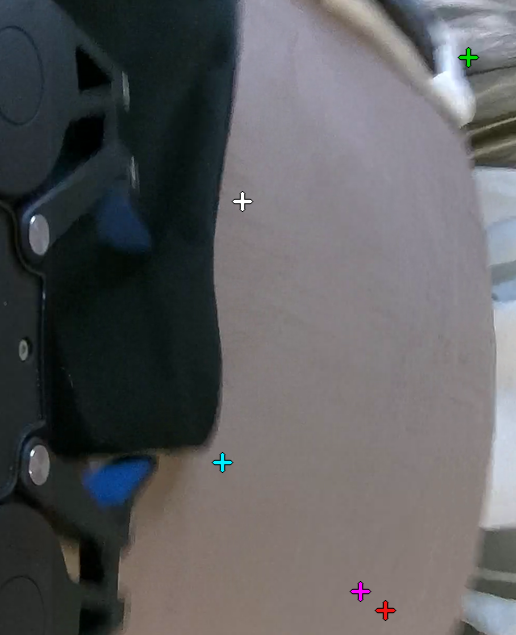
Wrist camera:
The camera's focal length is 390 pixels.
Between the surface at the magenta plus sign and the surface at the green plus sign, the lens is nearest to the surface at the magenta plus sign.
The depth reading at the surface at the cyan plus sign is 18.9 cm.
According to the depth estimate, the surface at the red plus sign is 27.0 cm from the camera.
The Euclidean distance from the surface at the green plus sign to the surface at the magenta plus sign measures 129.9 cm.
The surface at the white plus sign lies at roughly 23.3 cm from the camera.
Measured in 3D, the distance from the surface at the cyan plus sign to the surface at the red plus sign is 24.7 cm.
